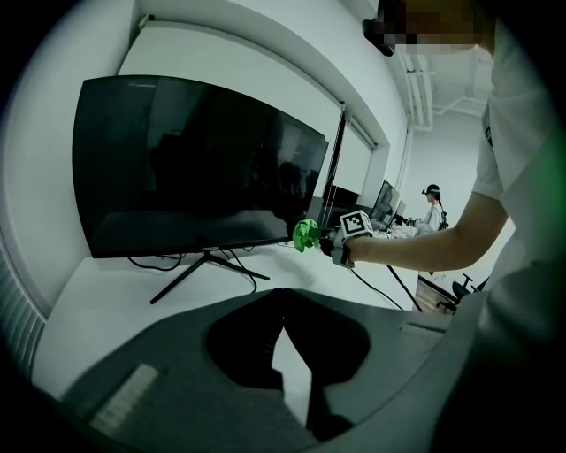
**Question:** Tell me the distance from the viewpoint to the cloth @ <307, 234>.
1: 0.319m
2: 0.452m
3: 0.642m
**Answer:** 2

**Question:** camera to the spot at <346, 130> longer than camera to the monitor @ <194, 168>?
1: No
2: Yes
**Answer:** 2

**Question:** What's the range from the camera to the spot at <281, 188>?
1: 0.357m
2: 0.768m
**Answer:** 1

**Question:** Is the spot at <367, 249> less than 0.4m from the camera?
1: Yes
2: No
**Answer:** 1

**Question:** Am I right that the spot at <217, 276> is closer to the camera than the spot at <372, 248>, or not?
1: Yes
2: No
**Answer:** 2

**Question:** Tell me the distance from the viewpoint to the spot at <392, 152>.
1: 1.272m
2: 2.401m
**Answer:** 1

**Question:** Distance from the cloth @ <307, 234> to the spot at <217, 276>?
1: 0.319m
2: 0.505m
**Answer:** 1

